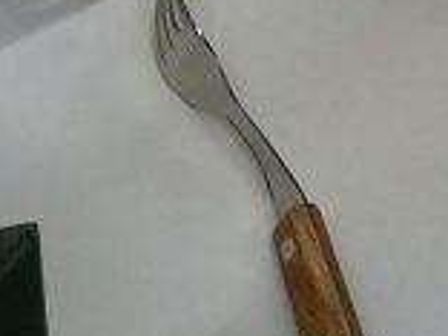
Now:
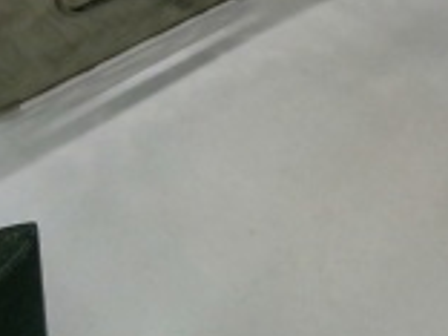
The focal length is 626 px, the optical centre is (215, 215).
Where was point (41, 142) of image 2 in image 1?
[40, 14]
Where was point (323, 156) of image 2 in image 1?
[344, 41]
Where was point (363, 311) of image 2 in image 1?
[376, 202]
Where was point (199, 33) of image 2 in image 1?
out of view
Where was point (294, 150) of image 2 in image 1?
[313, 34]
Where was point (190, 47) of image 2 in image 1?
out of view
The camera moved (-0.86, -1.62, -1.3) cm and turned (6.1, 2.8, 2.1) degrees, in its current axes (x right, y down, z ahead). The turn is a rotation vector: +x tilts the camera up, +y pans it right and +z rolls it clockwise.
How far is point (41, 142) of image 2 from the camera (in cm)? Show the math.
Same point in image 1: (40, 14)
Lens distortion: small
With the camera's turn undone = (40, 14) rotated by (-6.1, -2.8, -2.1) degrees = (6, 90)
Shift in y = 90 - 142 = -52 px
Pixels from centre = 90 - 215 = -125 px
Depth = (focal length * move down - pixels from centre * move ahead) / shift = (626 * (-1.62) - (-125) * (-1.3)) / (-52) = (-1014.12 - 162.5) / (-52) = -1176.62 / (-52) = 22.6 cm
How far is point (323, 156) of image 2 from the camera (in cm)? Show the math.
Same point in image 1: (344, 41)
Lens distortion: small
With the camera's turn undone = (344, 41) rotated by (-6.1, -2.8, -2.1) degrees = (305, 108)
Shift in y = 108 - 156 = -48 px
Pixels from centre = 108 - 215 = -107 px
Depth = (focal length * move down - pixels from centre * move ahead) / shift = (626 * (-1.62) - (-107) * (-1.3)) / (-48) = (-1014.12 - 139.1) / (-48) = -1153.22 / (-48) = 24.0 cm
